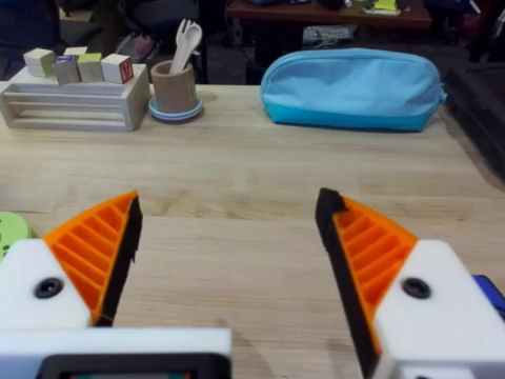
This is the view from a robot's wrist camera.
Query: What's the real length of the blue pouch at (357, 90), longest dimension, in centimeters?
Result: It's 24.2cm long.
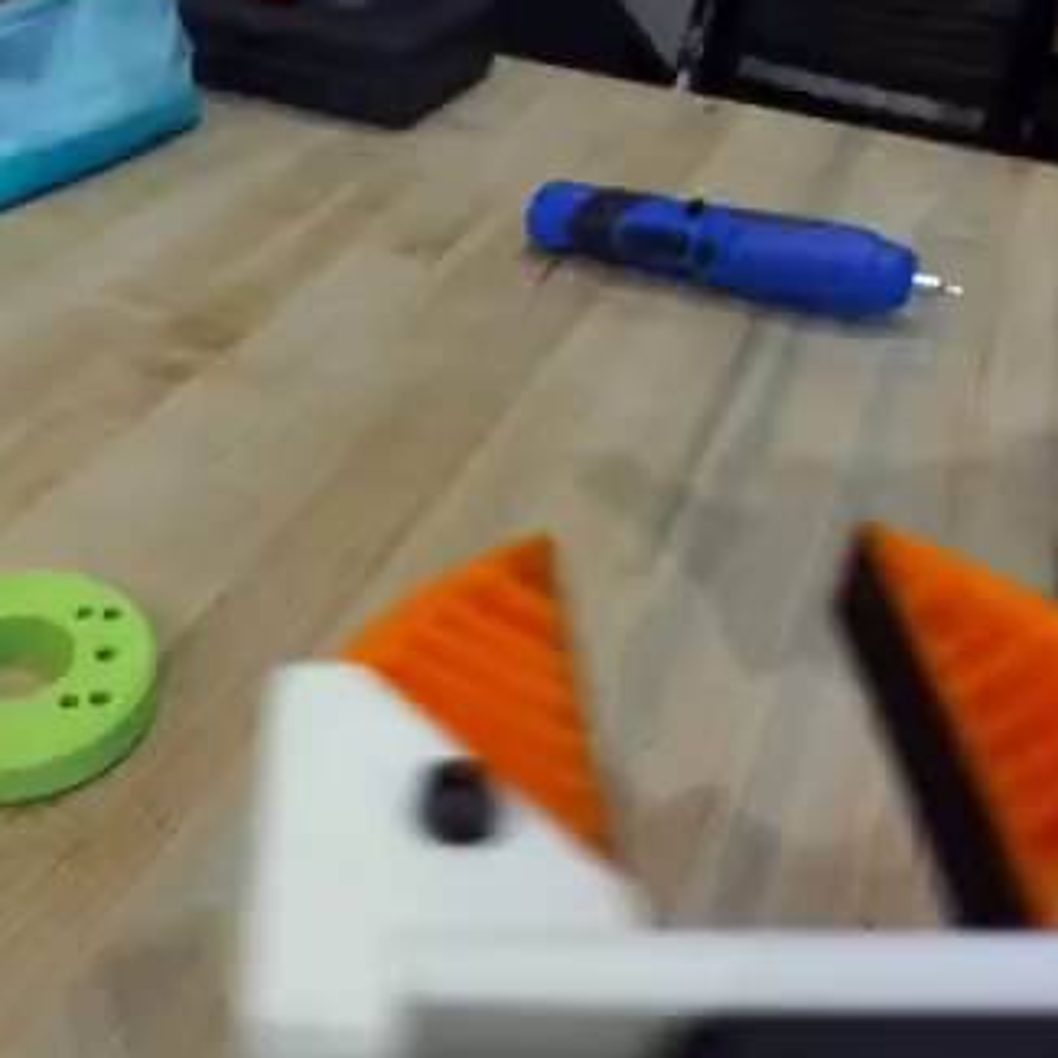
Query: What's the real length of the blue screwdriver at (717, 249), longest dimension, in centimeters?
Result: It's 23.6cm long.
